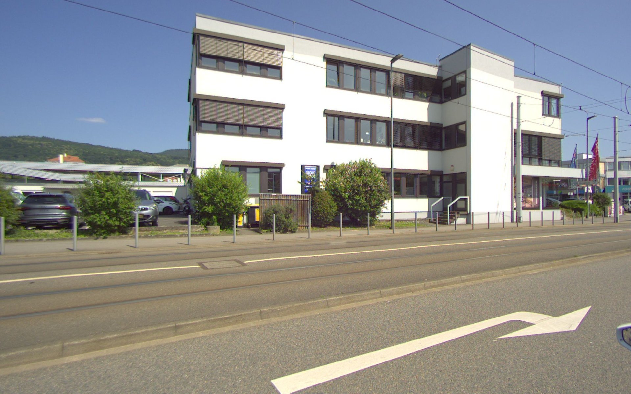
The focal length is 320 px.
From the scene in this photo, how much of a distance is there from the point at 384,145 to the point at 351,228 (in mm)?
8722

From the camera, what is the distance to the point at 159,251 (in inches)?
338

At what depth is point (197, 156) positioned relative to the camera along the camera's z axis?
17.7 meters

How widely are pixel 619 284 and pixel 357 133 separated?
17.0 meters

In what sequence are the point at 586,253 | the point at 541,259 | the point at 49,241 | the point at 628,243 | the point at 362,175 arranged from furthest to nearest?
the point at 362,175 > the point at 628,243 > the point at 49,241 > the point at 586,253 > the point at 541,259

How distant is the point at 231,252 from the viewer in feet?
27.9

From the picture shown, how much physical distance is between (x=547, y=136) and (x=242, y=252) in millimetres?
29994

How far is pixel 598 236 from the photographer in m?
13.1

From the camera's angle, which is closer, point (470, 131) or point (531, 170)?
point (470, 131)

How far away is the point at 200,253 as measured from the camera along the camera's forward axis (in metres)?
8.27

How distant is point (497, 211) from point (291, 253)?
2128 cm

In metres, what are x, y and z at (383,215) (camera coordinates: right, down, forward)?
(4.58, 1.11, 22.54)

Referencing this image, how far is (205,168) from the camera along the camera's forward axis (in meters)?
15.3

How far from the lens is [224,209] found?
14206 mm

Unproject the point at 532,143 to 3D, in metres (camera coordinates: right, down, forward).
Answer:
(20.25, -5.10, 30.58)

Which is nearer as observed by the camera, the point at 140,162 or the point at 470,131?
the point at 470,131

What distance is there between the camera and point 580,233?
45.8 feet

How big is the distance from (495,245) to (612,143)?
25.7m

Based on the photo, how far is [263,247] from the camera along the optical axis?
368 inches

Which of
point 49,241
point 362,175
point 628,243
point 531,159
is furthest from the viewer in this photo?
point 531,159

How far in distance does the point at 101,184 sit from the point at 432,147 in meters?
21.1

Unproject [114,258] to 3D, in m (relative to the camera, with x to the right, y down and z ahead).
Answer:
(-4.71, 1.32, 7.48)

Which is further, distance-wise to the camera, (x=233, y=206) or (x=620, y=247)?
(x=233, y=206)
